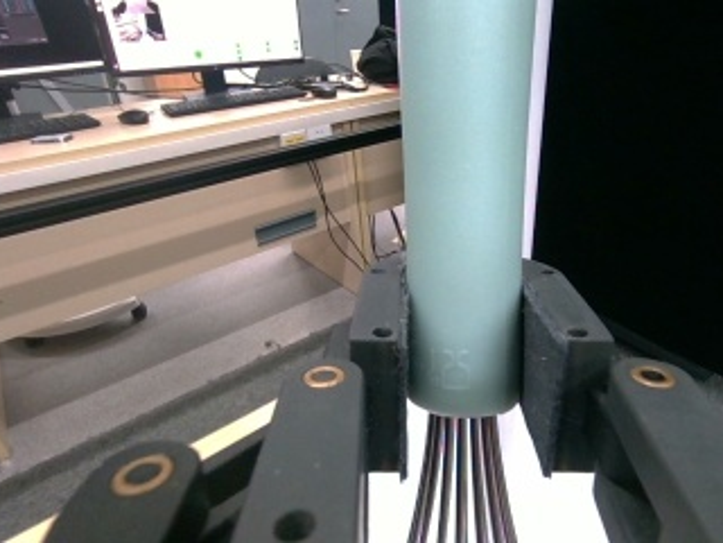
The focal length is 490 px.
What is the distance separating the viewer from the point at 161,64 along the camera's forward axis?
5.219ft

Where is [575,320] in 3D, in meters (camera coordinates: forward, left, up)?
(0.079, -0.036, -0.008)

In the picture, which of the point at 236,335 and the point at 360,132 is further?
the point at 236,335

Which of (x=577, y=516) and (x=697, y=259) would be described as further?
(x=697, y=259)

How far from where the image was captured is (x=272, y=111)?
1.503m

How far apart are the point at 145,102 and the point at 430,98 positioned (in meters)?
1.875

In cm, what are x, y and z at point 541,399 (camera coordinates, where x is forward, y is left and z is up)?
(8.5, -3.2, -2.3)

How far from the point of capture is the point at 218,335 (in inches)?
71.54

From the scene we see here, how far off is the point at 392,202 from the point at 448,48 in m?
1.765

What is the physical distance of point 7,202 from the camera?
1.177 m

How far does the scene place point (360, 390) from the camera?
0.069m

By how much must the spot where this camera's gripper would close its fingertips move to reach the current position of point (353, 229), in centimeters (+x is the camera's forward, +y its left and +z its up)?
(166.8, 4.5, 15.8)

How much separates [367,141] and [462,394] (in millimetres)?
1323

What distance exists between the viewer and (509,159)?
84mm

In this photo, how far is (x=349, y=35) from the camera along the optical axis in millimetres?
4313

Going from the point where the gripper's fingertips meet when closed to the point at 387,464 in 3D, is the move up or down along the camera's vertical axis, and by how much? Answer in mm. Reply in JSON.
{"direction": "down", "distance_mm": 25}

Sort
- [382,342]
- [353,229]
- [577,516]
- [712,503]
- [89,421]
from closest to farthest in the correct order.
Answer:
[712,503] < [382,342] < [577,516] < [89,421] < [353,229]

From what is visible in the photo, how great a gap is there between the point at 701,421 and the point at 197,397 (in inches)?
64.29

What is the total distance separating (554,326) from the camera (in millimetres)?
79

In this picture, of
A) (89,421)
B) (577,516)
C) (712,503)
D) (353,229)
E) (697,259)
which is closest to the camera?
(712,503)

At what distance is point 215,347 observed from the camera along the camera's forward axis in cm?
176.5

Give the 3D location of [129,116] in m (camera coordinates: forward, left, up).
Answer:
(1.426, 0.641, 0.432)

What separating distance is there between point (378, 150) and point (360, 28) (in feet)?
10.367

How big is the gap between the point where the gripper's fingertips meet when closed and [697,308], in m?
0.992

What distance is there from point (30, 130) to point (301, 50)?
0.892 m

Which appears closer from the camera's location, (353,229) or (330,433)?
(330,433)

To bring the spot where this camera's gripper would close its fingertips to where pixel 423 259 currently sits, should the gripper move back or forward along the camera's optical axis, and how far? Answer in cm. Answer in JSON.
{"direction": "back", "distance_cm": 2.1}
